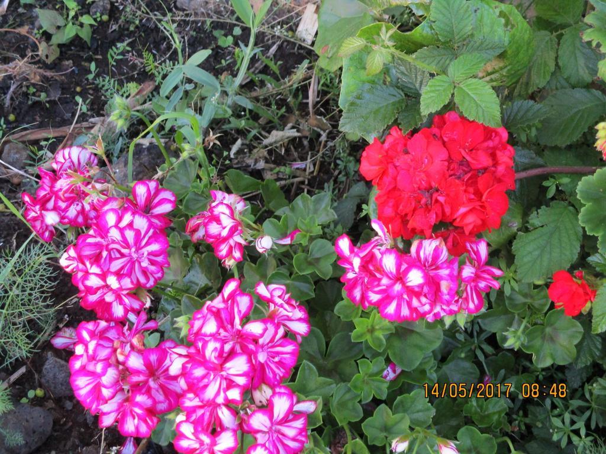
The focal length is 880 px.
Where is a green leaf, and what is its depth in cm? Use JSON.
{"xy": [548, 243], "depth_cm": 57.6}
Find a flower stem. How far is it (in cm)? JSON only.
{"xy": [555, 171], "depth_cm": 57.1}
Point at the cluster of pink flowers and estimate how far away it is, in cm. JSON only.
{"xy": [415, 277], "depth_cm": 50.1}
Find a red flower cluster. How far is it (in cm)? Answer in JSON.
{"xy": [441, 180], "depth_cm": 51.3}
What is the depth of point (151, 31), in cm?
82.5
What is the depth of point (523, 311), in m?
0.619
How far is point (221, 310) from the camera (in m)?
0.494
